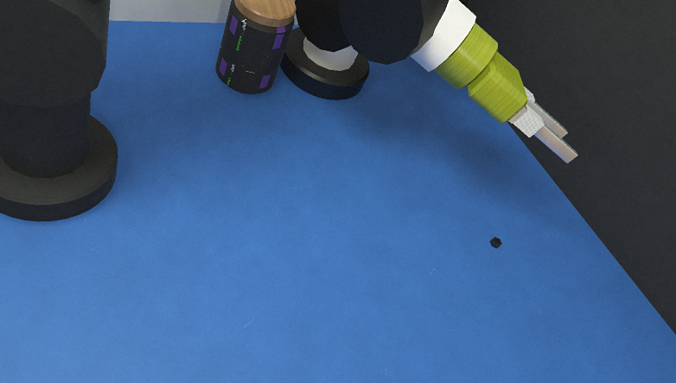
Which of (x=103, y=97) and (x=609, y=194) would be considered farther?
(x=609, y=194)

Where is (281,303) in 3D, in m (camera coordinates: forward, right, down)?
(0.567, -0.059, 0.116)

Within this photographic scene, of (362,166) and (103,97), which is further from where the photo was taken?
(362,166)

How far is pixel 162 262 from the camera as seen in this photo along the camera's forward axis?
1.795 feet

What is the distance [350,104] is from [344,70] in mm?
50

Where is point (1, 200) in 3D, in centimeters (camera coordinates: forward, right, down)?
(50.0, -31.2, 0.8)

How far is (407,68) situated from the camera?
93.5 centimetres

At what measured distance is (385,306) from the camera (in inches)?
24.03

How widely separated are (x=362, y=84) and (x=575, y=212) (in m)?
0.381

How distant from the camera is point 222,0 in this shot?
80.0 centimetres

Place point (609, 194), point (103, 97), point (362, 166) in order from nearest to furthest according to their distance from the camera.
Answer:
point (103, 97) → point (362, 166) → point (609, 194)

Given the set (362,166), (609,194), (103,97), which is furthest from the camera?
(609,194)

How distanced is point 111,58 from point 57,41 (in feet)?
1.090

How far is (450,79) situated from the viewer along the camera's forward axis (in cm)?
63.3

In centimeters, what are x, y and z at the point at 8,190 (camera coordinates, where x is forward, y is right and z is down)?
(49.8, -30.5, -0.1)

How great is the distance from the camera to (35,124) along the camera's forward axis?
46.6cm

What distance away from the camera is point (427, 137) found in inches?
32.83

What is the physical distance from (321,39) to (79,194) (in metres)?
0.380

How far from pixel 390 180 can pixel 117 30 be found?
42.4 centimetres

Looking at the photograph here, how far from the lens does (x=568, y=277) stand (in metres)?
0.748

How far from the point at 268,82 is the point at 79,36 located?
369 mm

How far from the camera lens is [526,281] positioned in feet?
2.344
